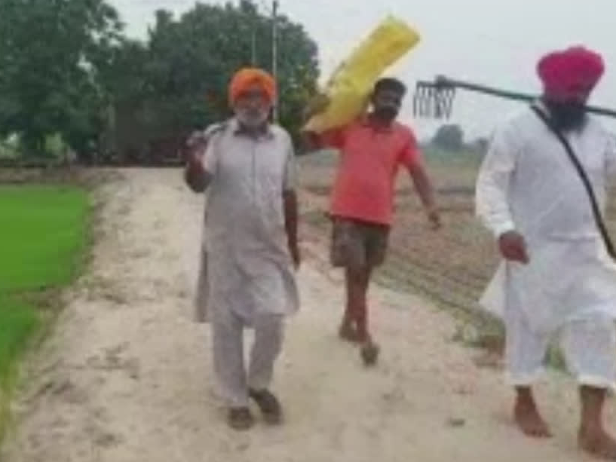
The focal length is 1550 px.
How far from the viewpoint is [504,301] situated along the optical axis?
7.50m

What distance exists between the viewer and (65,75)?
4869cm

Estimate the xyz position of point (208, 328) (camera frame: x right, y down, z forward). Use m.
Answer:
(-0.66, 0.65, 10.26)

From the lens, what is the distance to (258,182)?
7610 mm

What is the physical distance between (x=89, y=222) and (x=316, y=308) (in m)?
14.4

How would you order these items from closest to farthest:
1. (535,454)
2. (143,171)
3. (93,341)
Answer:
1. (535,454)
2. (93,341)
3. (143,171)

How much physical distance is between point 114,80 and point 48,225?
1068 inches

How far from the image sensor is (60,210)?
96.7ft

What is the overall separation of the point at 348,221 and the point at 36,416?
246cm

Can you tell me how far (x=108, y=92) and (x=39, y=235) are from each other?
29.3 meters

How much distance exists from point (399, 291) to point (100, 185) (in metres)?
26.2

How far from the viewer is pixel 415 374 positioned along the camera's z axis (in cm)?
883

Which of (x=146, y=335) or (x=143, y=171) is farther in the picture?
(x=143, y=171)

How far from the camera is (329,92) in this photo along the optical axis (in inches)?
365

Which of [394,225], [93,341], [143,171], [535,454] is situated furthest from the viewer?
[143,171]

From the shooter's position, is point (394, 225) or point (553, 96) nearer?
point (553, 96)

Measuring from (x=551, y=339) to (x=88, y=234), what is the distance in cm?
1555

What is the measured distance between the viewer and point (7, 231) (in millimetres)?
23302

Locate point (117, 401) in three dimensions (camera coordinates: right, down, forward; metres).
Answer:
(-0.98, 0.88, 7.96)

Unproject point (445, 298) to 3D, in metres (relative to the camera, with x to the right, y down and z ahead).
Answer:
(1.25, 0.62, 14.06)

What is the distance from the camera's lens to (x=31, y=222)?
82.4 feet

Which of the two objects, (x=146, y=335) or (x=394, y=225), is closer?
(x=146, y=335)

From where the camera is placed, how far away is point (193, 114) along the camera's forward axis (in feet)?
164
